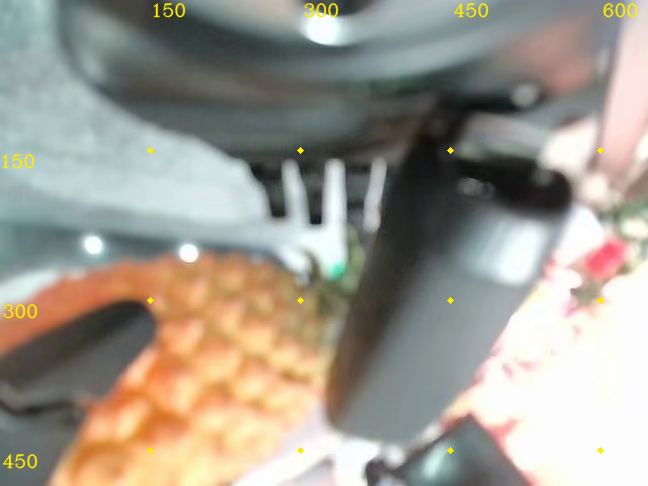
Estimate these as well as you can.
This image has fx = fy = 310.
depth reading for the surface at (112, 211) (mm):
540
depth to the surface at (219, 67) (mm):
82
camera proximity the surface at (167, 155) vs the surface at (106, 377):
surface at (106, 377)
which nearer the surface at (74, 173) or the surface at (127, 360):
surface at (127, 360)
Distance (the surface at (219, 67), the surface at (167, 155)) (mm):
534
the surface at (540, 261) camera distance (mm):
87
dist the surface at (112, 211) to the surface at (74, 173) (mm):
92
